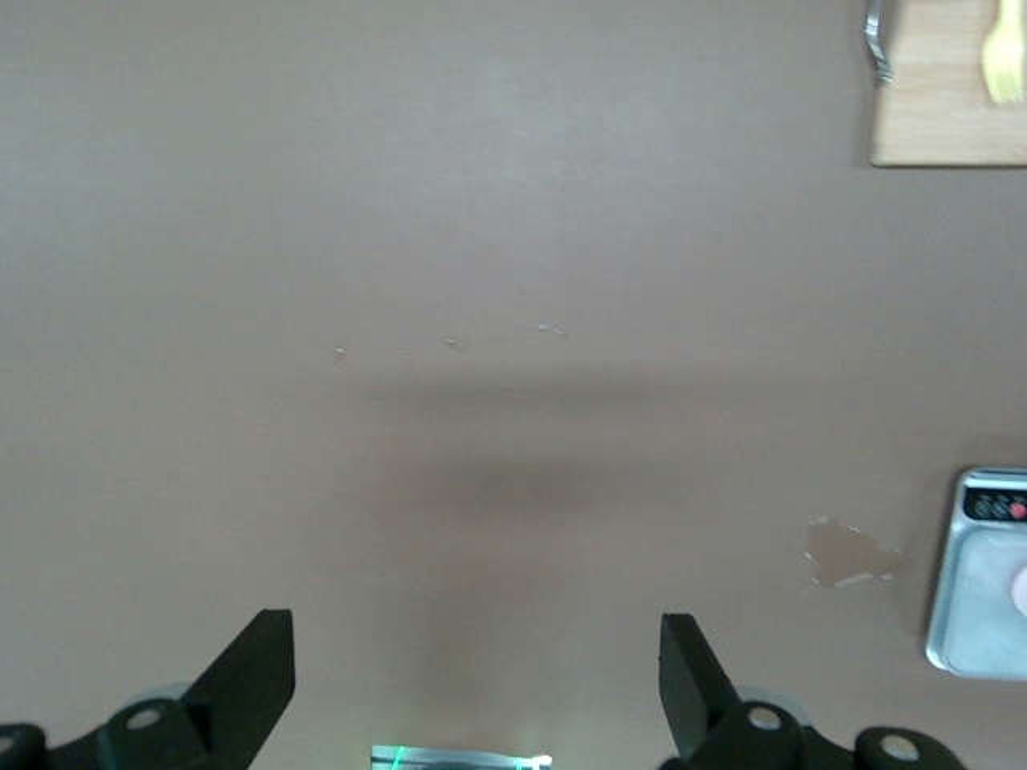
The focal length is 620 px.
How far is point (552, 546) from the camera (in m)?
0.601
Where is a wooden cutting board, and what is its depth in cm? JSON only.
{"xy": [939, 119], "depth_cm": 49.2}
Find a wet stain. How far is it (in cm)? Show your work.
Location: (846, 557)
Edges: (807, 552), (901, 552)
Size in pixels = 901 - 807 = 94 px
Actual size ≈ 8.7 cm
Distance from the camera = focal length · actual size / size in pixels = 620 · 8.7 / 94 = 57.4 cm
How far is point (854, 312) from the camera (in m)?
0.535
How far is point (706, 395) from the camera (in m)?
0.559
